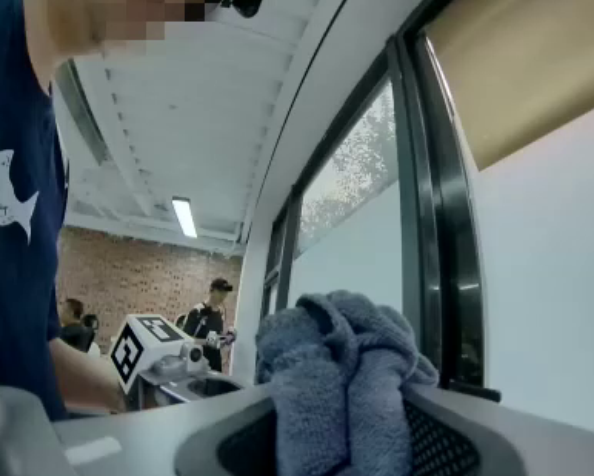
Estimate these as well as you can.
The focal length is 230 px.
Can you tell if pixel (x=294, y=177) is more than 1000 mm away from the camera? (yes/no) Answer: Yes.
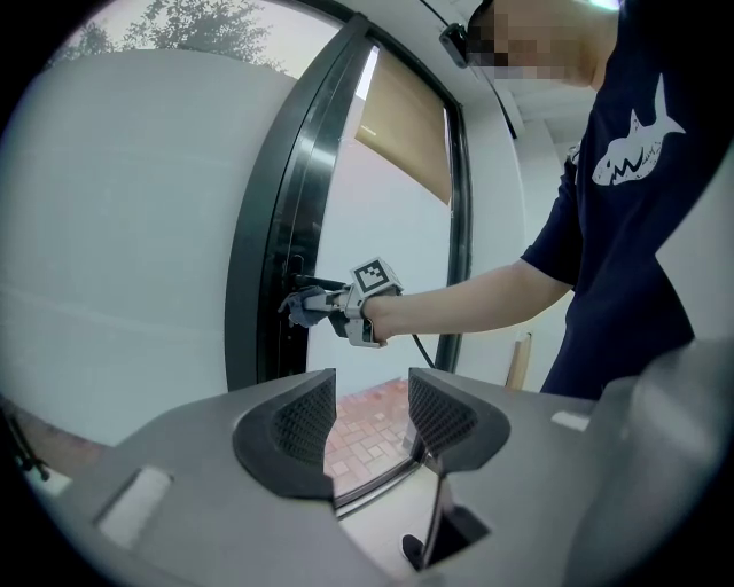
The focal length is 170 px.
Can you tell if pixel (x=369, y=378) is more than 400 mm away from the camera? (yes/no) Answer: Yes.
